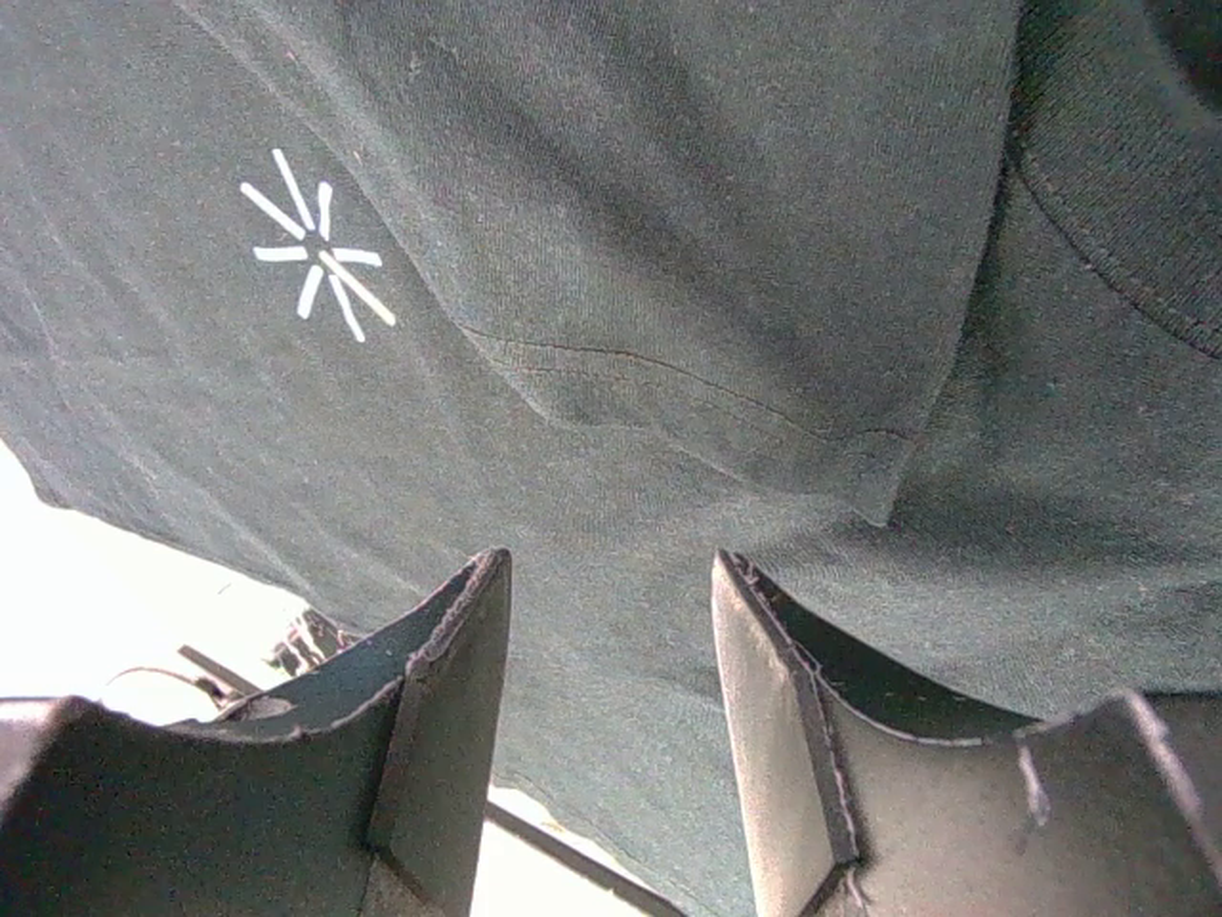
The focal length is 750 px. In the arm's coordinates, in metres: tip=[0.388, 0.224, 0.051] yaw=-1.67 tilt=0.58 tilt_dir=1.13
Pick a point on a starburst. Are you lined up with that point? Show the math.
Starburst: pixel (316, 258)
Going straight down, the gripper lands at: (696, 462)
Error right in the image: about -0.118 m
Error up in the image: about 0.024 m
Image right, in the arm's axes = (cos(yaw), sin(yaw)) = (cos(-1.67), sin(-1.67)) = (-0.099, -0.995)
Image up, in the arm's axes = (-sin(yaw), cos(yaw)) = (0.995, -0.099)
Move = error right * image right + error up * image up = -0.118 * (-0.099, -0.995) + 0.024 * (0.995, -0.099) = (0.036, 0.115) m
New position = tip + move = (0.388, 0.224) + (0.036, 0.115) = (0.424, 0.339) m
Distance to move = sqrt(0.036^2 + 0.115^2) = 0.121 m
Lined up (within 0.02 m)? 0.121 >= 0.02, so no
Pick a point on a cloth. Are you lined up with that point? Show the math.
Cloth: pixel (669, 287)
Going straight down, the gripper lands at: (696, 462)
Error right in the image: about -0.002 m
Error up in the image: about 0.049 m
Image right, in the arm's axes = (cos(yaw), sin(yaw)) = (cos(-1.67), sin(-1.67)) = (-0.099, -0.995)
Image up, in the arm's axes = (-sin(yaw), cos(yaw)) = (0.995, -0.099)
Move = error right * image right + error up * image up = -0.002 * (-0.099, -0.995) + 0.049 * (0.995, -0.099) = (0.049, -0.003) m
New position = tip + move = (0.388, 0.224) + (0.049, -0.003) = (0.437, 0.221) m
Distance to move = sqrt(0.049^2 + (-0.003)^2) = 0.049 m
Lined up (within 0.02 m)? 0.049 >= 0.02, so no
